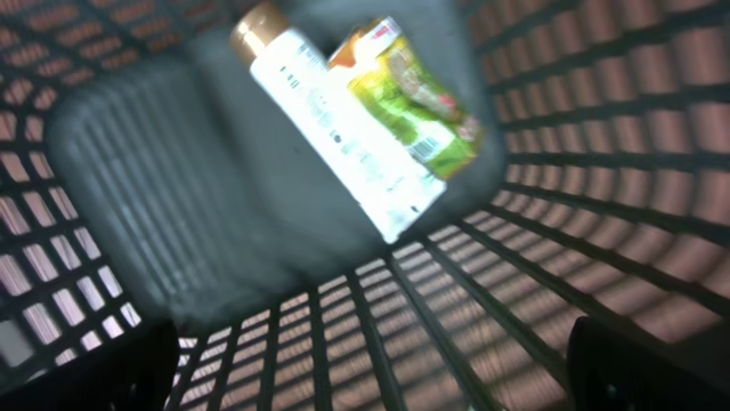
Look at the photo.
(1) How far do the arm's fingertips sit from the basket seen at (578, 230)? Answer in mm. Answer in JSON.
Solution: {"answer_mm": 198}
